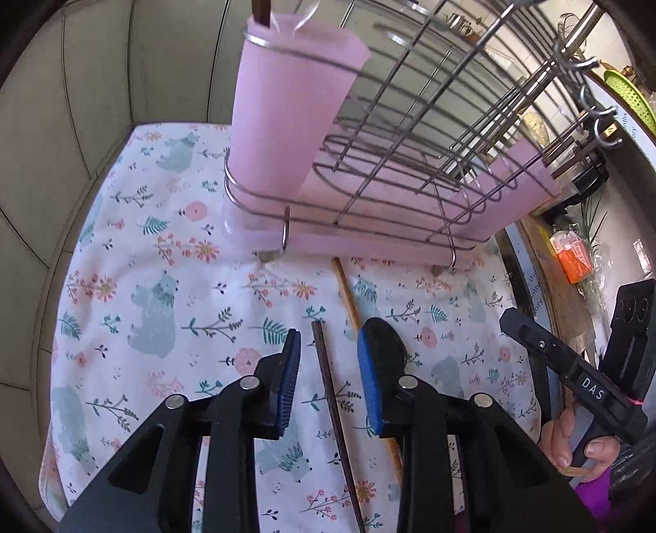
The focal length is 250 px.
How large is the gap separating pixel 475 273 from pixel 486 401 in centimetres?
27.6

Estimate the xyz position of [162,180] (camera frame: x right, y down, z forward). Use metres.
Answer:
(-0.159, -0.086, 0.193)

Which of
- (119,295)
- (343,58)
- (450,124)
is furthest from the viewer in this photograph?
(450,124)

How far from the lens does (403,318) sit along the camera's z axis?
226 millimetres

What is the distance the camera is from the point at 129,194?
0.565 ft

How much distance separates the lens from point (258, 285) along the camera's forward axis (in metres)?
0.189

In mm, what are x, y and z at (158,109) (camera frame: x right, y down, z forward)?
(-711, -672, 713)

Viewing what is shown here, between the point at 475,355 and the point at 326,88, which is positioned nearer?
the point at 326,88

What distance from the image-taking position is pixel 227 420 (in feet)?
0.195

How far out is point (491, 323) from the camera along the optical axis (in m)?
0.270

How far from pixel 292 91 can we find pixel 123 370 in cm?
19.7

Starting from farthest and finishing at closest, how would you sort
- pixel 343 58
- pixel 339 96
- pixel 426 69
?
1. pixel 426 69
2. pixel 339 96
3. pixel 343 58

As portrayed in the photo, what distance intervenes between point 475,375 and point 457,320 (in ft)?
0.219

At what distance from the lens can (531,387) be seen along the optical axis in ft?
0.771

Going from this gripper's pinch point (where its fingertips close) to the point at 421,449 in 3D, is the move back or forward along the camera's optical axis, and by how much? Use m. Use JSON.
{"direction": "back", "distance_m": 0.081}

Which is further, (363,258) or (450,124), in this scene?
(450,124)

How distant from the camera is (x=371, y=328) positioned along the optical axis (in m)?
0.206

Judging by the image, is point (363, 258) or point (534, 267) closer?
point (363, 258)

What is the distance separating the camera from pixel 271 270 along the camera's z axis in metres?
0.200

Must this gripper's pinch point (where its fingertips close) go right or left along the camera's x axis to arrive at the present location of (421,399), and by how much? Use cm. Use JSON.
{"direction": "right", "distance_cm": 3.0}

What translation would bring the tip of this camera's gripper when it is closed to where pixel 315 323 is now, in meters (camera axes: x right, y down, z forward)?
(-0.010, 0.006, 0.061)

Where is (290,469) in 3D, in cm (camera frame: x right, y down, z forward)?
(-2.6, 13.7, 13.4)

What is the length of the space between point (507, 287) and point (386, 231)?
23.2 centimetres

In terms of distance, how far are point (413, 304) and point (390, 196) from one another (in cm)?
10.9

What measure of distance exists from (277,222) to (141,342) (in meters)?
0.135

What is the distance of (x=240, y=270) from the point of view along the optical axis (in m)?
0.191

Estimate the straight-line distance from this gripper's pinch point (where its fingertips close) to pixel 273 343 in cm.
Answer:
6.3
